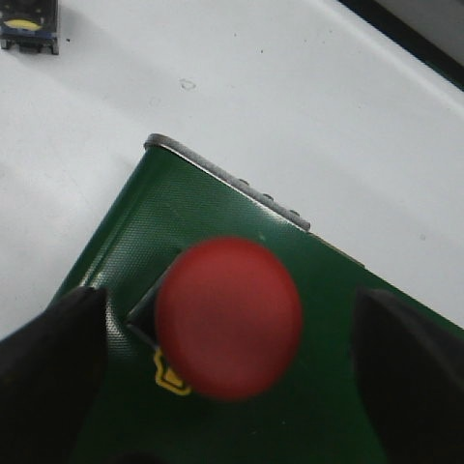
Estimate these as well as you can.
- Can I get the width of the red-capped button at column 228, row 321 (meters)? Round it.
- 0.04 m
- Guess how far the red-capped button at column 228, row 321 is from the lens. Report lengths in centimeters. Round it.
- 13 cm
